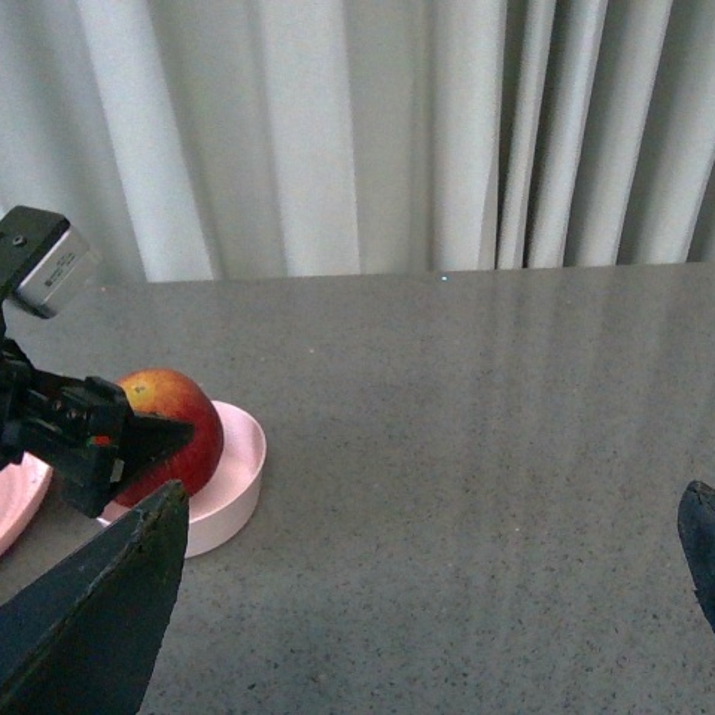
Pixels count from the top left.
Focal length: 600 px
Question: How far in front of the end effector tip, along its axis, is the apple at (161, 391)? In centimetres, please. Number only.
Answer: 22.7

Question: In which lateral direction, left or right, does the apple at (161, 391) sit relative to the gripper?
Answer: left

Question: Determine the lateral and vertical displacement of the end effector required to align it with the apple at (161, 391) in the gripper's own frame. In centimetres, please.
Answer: left by 14.5 and down by 12.5

